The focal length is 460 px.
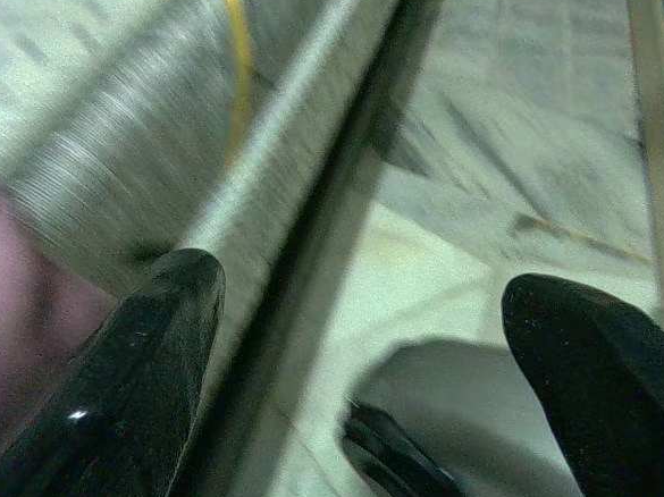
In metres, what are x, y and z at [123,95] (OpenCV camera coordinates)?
(-0.071, -0.052, 0.158)

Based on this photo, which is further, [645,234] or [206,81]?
[645,234]

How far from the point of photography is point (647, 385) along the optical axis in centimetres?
6.0

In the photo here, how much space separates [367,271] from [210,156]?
0.466 m

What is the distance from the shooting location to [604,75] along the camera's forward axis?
979 mm

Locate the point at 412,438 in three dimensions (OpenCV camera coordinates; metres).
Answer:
(0.042, 0.099, 0.238)

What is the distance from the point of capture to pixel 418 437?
234mm

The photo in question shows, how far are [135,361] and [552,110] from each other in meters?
1.001

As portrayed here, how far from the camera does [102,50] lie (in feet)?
0.534

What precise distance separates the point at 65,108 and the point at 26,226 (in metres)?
0.042

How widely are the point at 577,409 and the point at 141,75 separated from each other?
16.6cm

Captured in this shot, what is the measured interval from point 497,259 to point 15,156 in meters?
0.660

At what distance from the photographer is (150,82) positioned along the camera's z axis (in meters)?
0.167

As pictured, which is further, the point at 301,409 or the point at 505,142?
the point at 505,142

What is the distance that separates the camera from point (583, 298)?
0.077 m

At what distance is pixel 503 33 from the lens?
3.426 ft

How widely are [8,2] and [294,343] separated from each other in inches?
18.12

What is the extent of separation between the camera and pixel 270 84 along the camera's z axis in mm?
239

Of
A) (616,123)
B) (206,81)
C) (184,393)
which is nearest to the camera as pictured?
(184,393)

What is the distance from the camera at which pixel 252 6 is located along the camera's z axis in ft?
0.722

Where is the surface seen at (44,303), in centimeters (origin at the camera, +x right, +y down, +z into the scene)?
(-8.0, 1.5, 12.8)

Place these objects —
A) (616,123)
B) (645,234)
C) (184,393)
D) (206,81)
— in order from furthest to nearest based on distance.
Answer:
(616,123)
(645,234)
(206,81)
(184,393)

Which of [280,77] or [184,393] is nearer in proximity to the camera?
[184,393]
